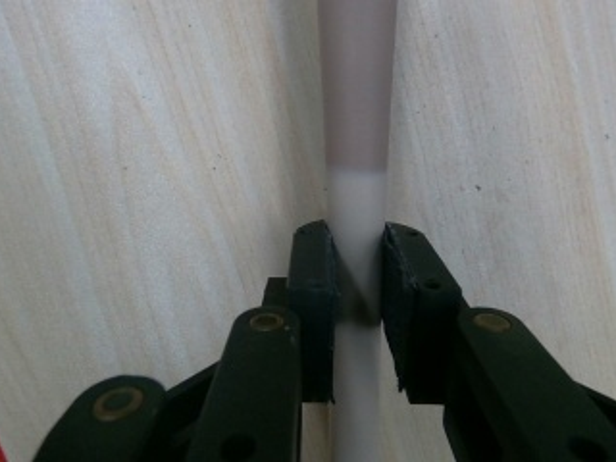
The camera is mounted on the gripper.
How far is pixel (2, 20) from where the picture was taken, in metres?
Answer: I'd estimate 0.109m.
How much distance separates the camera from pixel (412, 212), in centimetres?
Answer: About 12.1cm.
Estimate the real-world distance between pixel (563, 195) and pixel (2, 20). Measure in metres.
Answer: Roughly 0.162m in a straight line.
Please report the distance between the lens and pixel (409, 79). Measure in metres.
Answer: Approximately 0.117m.
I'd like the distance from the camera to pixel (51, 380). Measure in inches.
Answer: I'd say 4.8in.
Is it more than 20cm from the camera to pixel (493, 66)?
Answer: no
